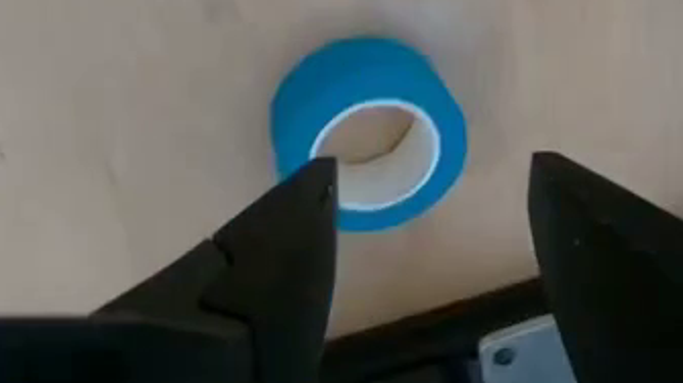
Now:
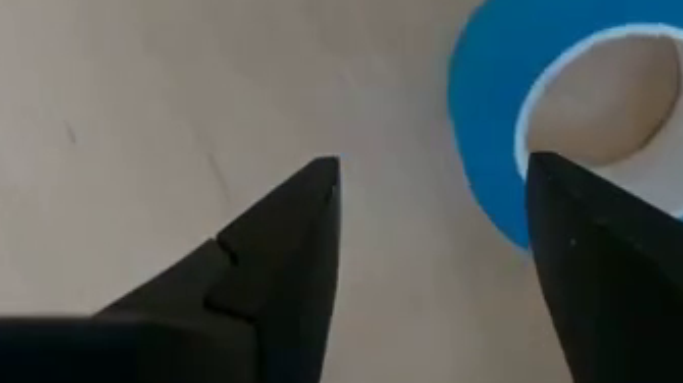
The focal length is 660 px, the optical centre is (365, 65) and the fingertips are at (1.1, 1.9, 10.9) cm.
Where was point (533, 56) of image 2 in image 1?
[326, 109]
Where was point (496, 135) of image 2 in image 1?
[299, 153]
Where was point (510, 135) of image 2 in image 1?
[307, 153]
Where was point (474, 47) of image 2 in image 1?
[284, 102]
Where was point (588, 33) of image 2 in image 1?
[360, 100]
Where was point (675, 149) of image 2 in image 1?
[398, 164]
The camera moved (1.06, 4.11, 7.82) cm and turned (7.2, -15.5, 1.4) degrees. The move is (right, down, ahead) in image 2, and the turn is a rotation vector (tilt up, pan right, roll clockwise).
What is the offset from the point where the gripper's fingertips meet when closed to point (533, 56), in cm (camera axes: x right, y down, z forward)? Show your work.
Match in image 1: (326, 109)
Lens distortion: small
Without the rotation = (326, 109) rotated by (-7.2, 15.5, -1.4) degrees = (510, 195)
Parallax in y = 195 - 56 = 139 px
Pixels from centre = 195 - 65 = 130 px
Depth = (focal length × move down - pixels from centre × move ahead) / parallax = (660 × 4.11 - 130 × 7.82) / 139 = (2712.6 - 1016.6) / 139 = 1696 / 139 = 12.2 cm
Right of the camera = (x - centre x) × depth / focal length = (533 - 365) × 12.2 / 660 = 3.1 cm
Down from the camera = (y - centre y) × depth / focal length = (56 - 65) × 12.2 / 660 = -0.2 cm
Offset = (right, down, depth) - fingertips = (3.1, -0.2, 12.2) - (1.1, 1.9, 10.9) = (2.0, -2.1, 1.3) cm
Between the fingers? no
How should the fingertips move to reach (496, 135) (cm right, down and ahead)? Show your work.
Match in image 1: (299, 153)
Lens distortion: small
Without the rotation = (299, 153) rotated by (-7.2, 15.5, -1.4) degrees = (483, 241)
Parallax in y = 241 - 135 = 106 px
Pixels from centre = 241 - 65 = 176 px
Depth = (focal length × move down - pixels from centre × move ahead) / parallax = (660 × 4.11 - 176 × 7.82) / 106 = (2712.6 - 1376.32) / 106 = 1336.28 / 106 = 12.6 cm
Right of the camera = (x - centre x) × depth / focal length = (496 - 365) × 12.6 / 660 = 2.5 cm
Down from the camera = (y - centre y) × depth / focal length = (135 - 65) × 12.6 / 660 = 1.3 cm
Offset = (right, down, depth) - fingertips = (2.5, 1.3, 12.6) - (1.1, 1.9, 10.9) = (1.4, -0.6, 1.7) cm
Between the fingers? no
